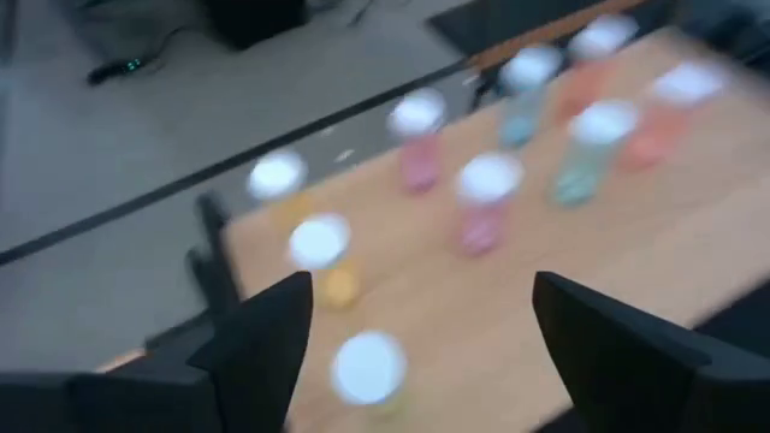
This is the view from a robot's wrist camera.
Q: A robot reported the white cap near (369,360) as the less distant object compared with the white-capped bottle near (531,70). Was that report accurate?
A: Yes
Q: Scanning this photo from top to bottom, which do you reach first, the pink bottle near (490,176) or the white cap near (369,360)?
A: The pink bottle
Q: Suppose the photo is turned upside down. Does the pink bottle near (490,176) end up nearer the top than the white cap near (369,360)?
A: No
Q: Counting items across the picture from one side, which side, right or left, should you count from for the white cap near (369,360) to be counted before the pink bottle near (490,176)?
A: Left
Q: In a 1x2 grid whose cells are indexed by decreasing x, which cell contains the white-capped bottle near (531,70), column 0 or column 1?
A: Column 0
Q: With respect to the white-capped bottle near (531,70), does a leftward slide of the gripper in the camera image move it away from it or toward it?
A: Away from it
